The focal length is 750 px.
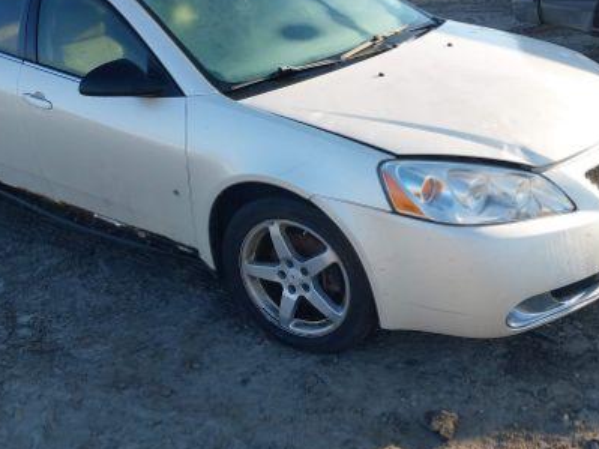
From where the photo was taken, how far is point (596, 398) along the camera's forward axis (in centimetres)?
282

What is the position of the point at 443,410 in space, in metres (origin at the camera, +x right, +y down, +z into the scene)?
(0.53, 0.69, 2.84)

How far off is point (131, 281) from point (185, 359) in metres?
0.82

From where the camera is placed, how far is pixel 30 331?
3.60m

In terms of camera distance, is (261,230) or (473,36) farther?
(473,36)

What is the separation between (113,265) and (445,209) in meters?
2.13

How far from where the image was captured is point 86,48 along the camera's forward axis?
363 centimetres

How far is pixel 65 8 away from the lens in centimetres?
374

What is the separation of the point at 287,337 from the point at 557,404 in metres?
1.10

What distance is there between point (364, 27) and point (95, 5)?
53.1 inches

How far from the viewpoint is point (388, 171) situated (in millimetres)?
2712

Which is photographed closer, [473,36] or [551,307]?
[551,307]

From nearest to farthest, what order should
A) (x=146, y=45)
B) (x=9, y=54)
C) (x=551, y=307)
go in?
1. (x=551, y=307)
2. (x=146, y=45)
3. (x=9, y=54)

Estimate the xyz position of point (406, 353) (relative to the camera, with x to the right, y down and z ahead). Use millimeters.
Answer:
(443, 536, 3171)

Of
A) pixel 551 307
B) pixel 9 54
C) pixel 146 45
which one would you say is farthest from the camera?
pixel 9 54

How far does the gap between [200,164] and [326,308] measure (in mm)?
795

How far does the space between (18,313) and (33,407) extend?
0.83 m

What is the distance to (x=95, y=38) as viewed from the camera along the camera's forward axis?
3.58 meters

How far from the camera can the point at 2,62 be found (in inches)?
158

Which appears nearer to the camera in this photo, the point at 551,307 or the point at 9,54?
the point at 551,307

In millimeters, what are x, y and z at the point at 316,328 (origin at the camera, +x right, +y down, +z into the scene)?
(69, 435, 3196)

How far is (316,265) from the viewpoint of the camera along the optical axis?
303 centimetres

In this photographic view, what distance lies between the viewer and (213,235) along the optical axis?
3307mm
